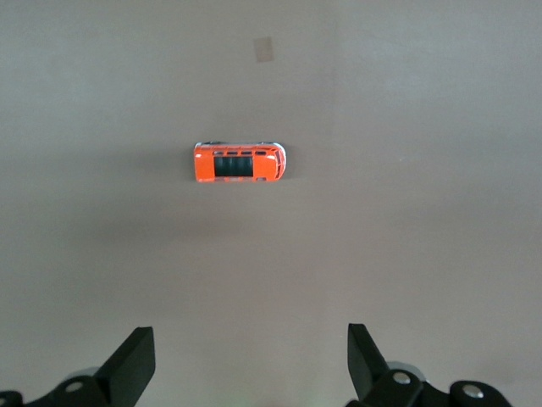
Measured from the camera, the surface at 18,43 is 42.4 cm away.
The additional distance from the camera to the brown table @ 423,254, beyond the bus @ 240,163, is 9.8 cm.
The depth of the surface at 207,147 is 43.1 cm.
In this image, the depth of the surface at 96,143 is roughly 46.5 cm.
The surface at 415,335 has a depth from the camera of 57.0 cm.
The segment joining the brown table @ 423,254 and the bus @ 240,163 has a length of 32.6 cm.
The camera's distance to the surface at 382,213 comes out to 49.9 cm.
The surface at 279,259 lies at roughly 52.3 cm from the camera.
